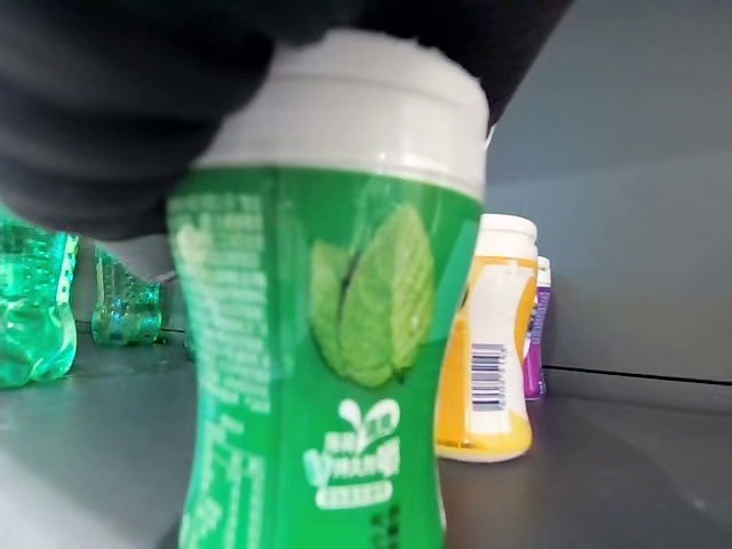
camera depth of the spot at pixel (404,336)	5.4 centimetres
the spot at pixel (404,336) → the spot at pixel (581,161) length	27.8 centimetres
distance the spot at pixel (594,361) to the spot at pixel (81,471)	29.0 centimetres
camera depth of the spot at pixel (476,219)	6.0 centimetres
